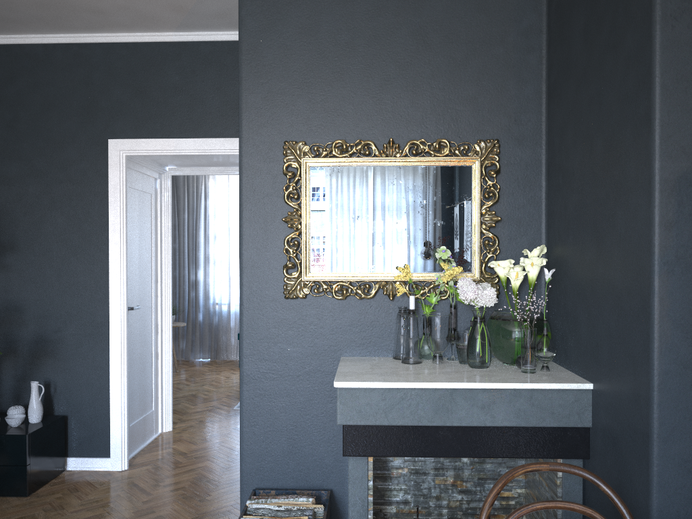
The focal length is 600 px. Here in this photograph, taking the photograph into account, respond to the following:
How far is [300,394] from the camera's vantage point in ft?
9.71

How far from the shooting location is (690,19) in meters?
1.79

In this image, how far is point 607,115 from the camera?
84.8 inches

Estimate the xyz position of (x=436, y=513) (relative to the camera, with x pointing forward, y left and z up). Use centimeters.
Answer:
(290, -44, -118)

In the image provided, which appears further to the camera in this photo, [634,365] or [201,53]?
[201,53]

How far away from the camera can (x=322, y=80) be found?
9.63ft

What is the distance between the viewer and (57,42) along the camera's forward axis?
4.13m

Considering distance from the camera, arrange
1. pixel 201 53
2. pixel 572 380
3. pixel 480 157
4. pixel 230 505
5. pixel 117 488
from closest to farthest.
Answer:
1. pixel 572 380
2. pixel 480 157
3. pixel 230 505
4. pixel 117 488
5. pixel 201 53

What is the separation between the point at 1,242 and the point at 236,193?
4636 millimetres

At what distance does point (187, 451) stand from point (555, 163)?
337cm

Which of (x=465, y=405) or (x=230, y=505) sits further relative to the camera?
(x=230, y=505)

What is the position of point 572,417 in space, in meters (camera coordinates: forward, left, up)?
(2.31, -0.87, -0.57)

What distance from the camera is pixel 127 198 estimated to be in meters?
4.35

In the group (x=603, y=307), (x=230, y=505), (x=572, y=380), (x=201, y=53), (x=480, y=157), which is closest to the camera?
(x=603, y=307)

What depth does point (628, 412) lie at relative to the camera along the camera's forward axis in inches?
78.2

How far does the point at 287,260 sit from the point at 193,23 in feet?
6.55

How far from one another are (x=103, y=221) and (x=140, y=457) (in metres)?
1.74

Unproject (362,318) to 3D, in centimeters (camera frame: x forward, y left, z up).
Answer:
(294, -8, -24)

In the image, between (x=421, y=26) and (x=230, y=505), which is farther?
(x=230, y=505)

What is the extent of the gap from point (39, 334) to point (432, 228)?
2919mm

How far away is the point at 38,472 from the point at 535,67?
12.3ft

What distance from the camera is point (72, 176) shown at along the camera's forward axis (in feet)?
13.6

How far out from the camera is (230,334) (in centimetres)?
869
